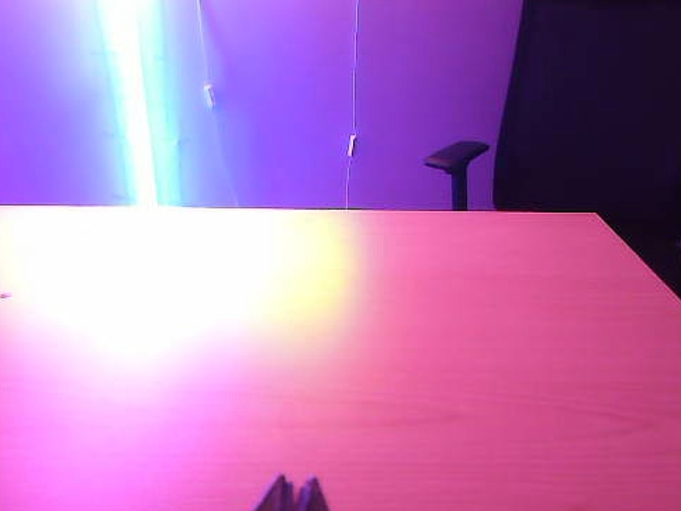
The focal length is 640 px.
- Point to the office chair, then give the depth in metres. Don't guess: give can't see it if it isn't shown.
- <611, 87>, 1.43 metres
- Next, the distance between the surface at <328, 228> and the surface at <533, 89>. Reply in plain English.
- Taking depth into account, the surface at <328, 228> and the surface at <533, 89> are 1.02 metres apart.
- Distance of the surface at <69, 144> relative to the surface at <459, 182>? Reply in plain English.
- The vector from the surface at <459, 182> to the surface at <69, 144> has a length of 1.13 metres.
